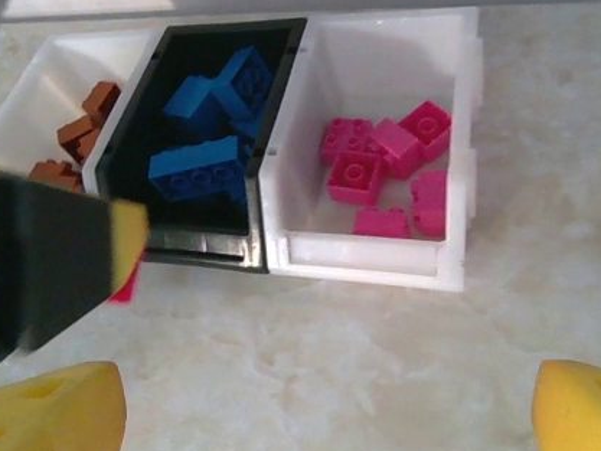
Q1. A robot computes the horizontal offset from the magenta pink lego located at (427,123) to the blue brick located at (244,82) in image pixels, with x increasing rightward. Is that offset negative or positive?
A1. Negative

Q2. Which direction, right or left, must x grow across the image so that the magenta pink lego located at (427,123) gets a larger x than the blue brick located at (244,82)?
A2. Right

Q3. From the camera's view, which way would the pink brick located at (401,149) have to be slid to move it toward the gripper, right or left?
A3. Left

